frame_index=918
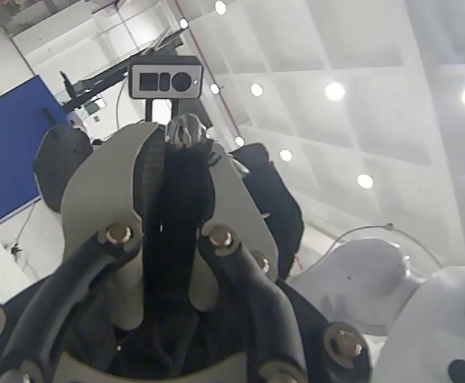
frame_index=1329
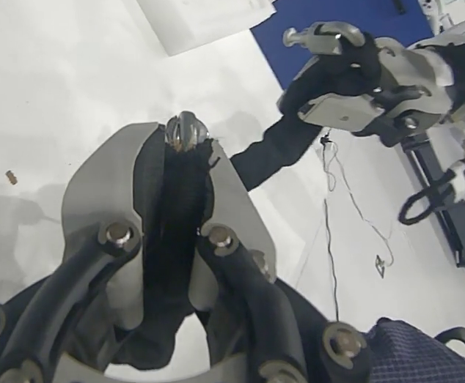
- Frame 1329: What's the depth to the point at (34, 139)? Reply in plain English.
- 0.25 meters, roughly.
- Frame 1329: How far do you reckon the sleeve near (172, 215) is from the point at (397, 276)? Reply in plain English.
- roughly 2.99 meters
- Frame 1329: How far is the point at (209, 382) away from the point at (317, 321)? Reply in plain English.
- About 0.03 meters.
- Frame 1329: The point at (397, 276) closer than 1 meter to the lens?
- no
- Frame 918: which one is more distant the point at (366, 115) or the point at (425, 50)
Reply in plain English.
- The point at (366, 115), it's more distant.
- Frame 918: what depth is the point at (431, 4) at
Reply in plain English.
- Its depth is about 3.33 meters.
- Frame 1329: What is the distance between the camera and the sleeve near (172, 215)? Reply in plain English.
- 0.11 meters.
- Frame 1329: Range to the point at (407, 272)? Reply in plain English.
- Approximately 2.99 meters.
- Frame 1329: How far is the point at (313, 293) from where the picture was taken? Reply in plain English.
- Depth: 1.84 meters.
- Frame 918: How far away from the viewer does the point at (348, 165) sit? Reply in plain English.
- That's 5.50 meters.
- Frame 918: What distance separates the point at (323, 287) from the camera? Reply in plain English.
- I'd estimate 0.61 meters.
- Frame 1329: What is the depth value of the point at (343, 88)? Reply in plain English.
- Depth: 0.24 meters.
